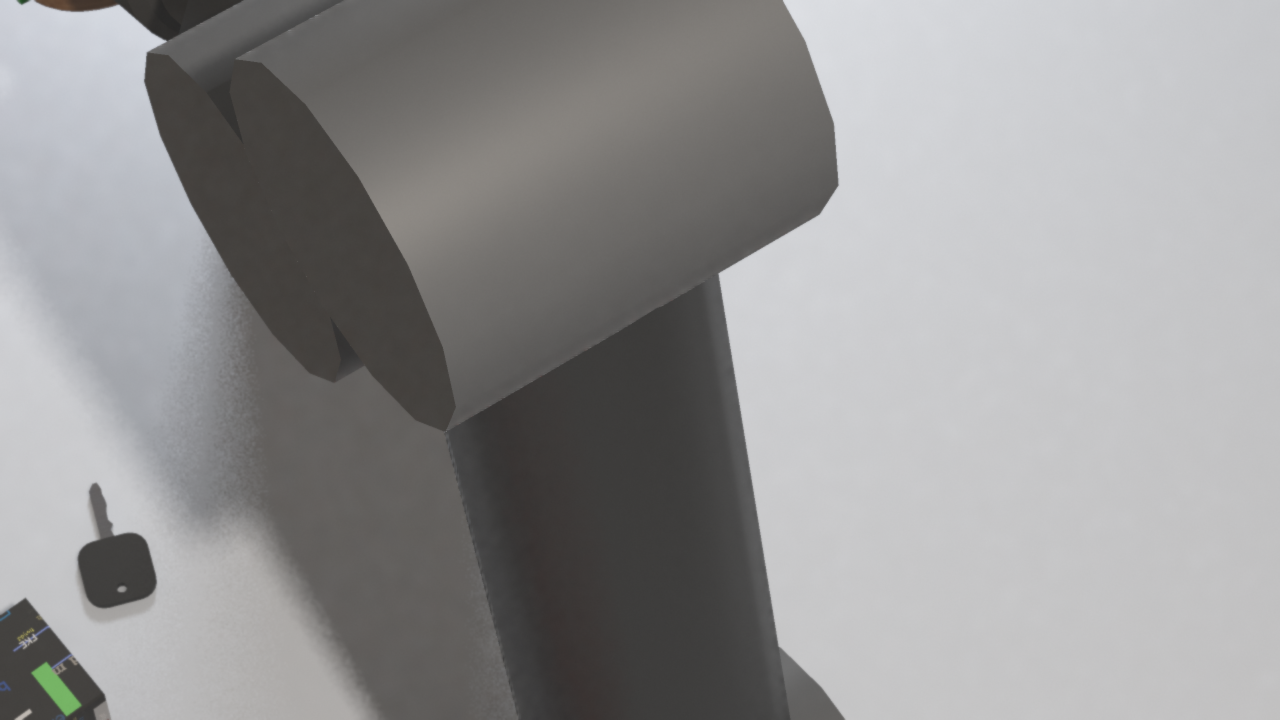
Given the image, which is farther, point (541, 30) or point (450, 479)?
point (450, 479)

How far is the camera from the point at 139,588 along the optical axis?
1.42 m

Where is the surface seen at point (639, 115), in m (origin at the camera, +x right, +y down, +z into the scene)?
(0.000, -0.060, 0.911)

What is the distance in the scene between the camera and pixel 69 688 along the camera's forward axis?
136.6cm

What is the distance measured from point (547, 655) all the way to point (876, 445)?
409 mm

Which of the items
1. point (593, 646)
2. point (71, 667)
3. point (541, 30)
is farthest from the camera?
point (71, 667)

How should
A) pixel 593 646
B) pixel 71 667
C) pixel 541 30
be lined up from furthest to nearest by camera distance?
pixel 71 667
pixel 593 646
pixel 541 30

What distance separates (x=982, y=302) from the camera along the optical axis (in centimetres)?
148.9

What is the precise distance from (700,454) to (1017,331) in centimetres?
48.7

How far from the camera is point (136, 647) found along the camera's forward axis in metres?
1.41

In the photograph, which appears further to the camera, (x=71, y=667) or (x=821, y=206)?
(x=71, y=667)

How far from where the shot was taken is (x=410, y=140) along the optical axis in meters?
0.90

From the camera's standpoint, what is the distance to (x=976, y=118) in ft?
5.01

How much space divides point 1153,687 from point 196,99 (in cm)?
53.3

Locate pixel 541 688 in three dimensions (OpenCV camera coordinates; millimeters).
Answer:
(-29, 96, 1088)

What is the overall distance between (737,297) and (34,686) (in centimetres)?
32.3

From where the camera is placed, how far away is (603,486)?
1.00 metres

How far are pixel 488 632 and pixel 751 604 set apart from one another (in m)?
0.35

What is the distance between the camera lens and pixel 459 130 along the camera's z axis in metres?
0.90

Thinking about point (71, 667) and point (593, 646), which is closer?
point (593, 646)

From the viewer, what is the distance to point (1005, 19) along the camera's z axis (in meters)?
1.55

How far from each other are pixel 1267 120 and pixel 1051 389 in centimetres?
15.8

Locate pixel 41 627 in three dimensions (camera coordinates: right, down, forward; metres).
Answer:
(-0.222, 0.099, 1.376)
